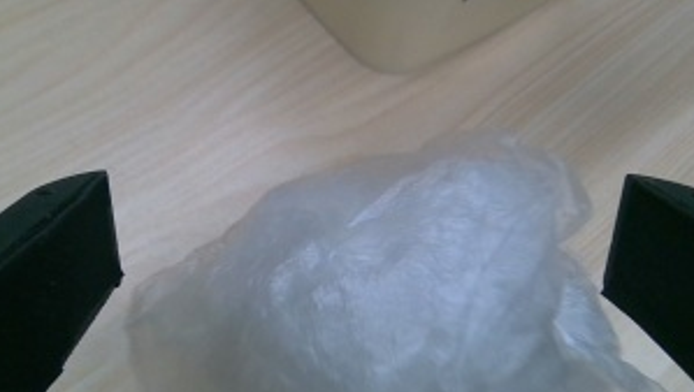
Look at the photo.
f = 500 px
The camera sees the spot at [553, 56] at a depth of 250mm.
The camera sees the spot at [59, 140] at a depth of 207mm.
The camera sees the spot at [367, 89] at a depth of 232mm.
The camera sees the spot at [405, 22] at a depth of 204mm.
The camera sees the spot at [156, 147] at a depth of 210mm.
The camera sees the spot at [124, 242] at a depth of 191mm.
